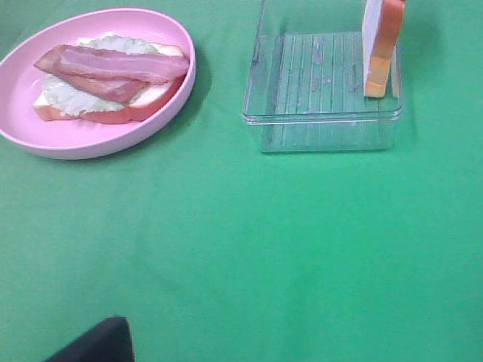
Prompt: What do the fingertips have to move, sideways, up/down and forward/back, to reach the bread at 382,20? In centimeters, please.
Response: Seen from the gripper's frame, the fingertips reach the bread at 382,20 by moving 7.1 cm to the right, 8.0 cm up and 31.8 cm forward.

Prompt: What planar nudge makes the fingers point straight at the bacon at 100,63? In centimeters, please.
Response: The alignment correction needed for the bacon at 100,63 in the tool frame is 18.4 cm to the left and 4.1 cm up.

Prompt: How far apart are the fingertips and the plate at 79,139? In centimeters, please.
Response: The plate sits 40.9 cm from the gripper's fingertips.

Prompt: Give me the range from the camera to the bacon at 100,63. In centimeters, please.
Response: The bacon at 100,63 has a depth from the camera of 47.2 cm.

